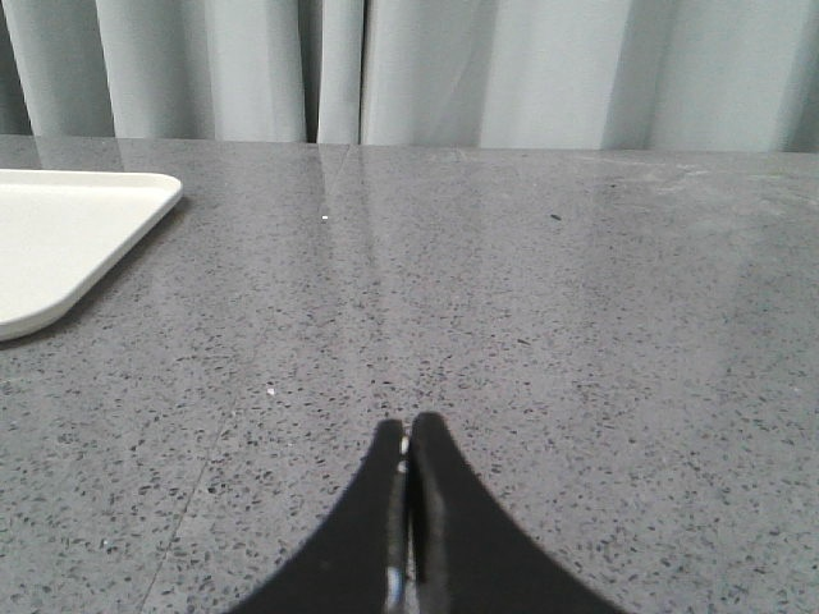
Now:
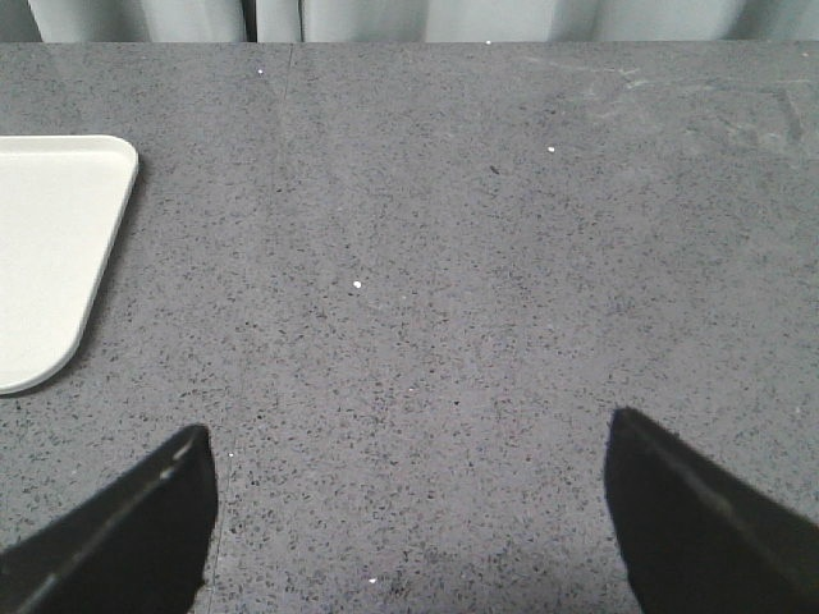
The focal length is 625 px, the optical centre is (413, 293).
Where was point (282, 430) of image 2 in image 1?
[297, 396]
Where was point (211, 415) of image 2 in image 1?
[210, 377]
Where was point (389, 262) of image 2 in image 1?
[440, 272]
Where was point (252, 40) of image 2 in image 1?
[311, 141]
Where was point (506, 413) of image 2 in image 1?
[594, 396]
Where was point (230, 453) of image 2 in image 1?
[226, 413]
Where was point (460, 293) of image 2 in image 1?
[524, 296]
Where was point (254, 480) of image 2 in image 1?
[251, 440]
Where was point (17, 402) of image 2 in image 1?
out of view
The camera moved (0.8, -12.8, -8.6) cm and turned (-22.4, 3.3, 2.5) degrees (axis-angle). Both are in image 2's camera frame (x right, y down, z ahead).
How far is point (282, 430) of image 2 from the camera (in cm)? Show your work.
In image 1: (297, 396)
Lens distortion: small
With the camera's turn undone = (297, 396) rotated by (22.4, -3.3, -2.5) degrees = (257, 154)
Shift in y = 154 − 430 = -276 px
Pixels from centre = 154 − 293 = -139 px
Depth = (focal length × move down − pixels from centre × move ahead) ÷ shift = (625 × (-12.8) − (-139) × (-8.6)) ÷ (-276) = (-8000 − 1195.4) ÷ (-276) = -9195.4 ÷ (-276) = 33.3 cm
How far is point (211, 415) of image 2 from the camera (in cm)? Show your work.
In image 1: (210, 377)
Lens distortion: small
With the camera's turn undone = (210, 377) rotated by (22.4, -3.3, -2.5) degrees = (163, 138)
Shift in y = 138 − 415 = -277 px
Pixels from centre = 138 − 293 = -155 px
Depth = (focal length × move down − pixels from centre × move ahead) ÷ shift = (625 × (-12.8) − (-155) × (-8.6)) ÷ (-277) = (-8000 − 1333) ÷ (-277) = -9333 ÷ (-277) = 33.7 cm
